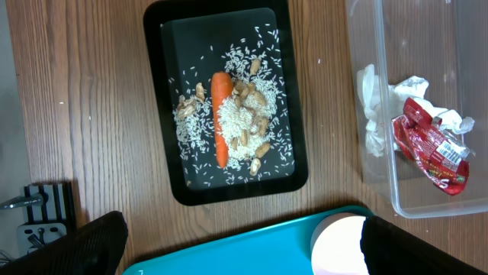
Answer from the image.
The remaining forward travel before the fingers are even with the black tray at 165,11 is 12.4 inches.
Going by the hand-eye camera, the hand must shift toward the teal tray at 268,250 down.
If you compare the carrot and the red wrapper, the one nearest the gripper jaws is the carrot.
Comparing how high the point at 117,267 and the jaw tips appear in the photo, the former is lower.
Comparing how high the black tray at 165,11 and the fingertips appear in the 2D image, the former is higher.
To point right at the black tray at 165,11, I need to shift 4.4 inches to the left and 3.1 inches up.
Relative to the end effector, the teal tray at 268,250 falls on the right.
